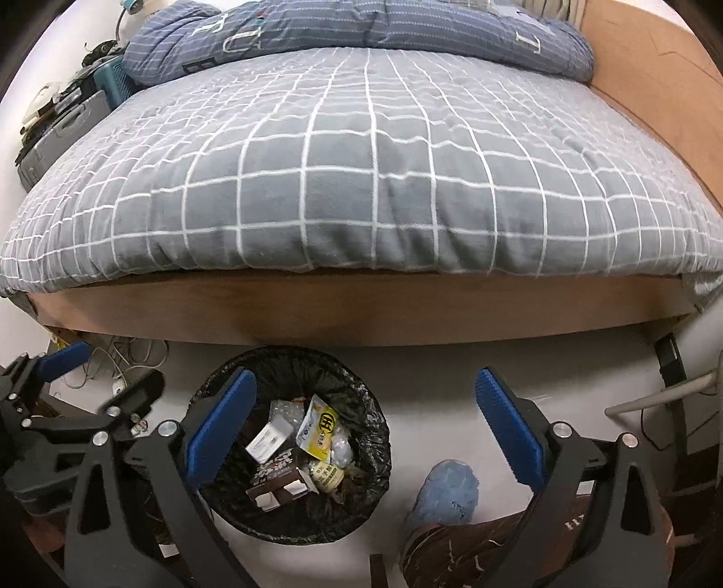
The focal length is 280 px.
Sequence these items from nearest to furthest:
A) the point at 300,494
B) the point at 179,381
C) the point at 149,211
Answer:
1. the point at 149,211
2. the point at 300,494
3. the point at 179,381

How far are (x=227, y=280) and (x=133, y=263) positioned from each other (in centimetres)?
10.0

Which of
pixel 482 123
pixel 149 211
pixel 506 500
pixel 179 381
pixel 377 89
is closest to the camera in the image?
pixel 149 211

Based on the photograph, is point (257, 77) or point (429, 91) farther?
point (257, 77)

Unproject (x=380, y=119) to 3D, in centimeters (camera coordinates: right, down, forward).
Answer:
(1.0, -14.3, 19.5)

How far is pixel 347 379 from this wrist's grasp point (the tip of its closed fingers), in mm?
240

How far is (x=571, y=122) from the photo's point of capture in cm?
28.3

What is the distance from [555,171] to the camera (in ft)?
0.638

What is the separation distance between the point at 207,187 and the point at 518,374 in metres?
0.718

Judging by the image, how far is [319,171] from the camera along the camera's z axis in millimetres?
173

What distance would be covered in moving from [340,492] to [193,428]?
1.213 feet

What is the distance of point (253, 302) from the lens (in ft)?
0.914

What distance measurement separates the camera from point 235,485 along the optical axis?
1.032 ft

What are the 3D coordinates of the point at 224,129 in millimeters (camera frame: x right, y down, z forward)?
(-139, -160, 208)

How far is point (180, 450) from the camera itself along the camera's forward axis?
0.059 meters

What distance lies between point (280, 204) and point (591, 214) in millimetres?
262

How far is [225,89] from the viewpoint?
331 millimetres

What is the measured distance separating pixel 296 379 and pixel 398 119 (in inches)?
15.75

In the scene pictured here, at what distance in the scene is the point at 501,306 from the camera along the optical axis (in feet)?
0.977

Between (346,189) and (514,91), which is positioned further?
(514,91)

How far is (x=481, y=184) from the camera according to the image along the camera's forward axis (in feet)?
0.603

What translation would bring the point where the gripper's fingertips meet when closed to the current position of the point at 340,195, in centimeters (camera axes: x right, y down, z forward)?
(-2.0, -10.2, 4.7)

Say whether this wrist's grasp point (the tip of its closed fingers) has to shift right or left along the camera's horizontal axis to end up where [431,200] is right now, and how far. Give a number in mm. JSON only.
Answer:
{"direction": "right", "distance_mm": 43}

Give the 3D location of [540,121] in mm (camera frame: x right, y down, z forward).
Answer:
(236, -237, 272)

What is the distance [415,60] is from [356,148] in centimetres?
52.5

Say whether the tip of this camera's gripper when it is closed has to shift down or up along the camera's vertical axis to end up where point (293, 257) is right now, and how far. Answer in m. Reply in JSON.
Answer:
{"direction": "up", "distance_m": 0.063}

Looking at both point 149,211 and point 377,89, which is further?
point 377,89
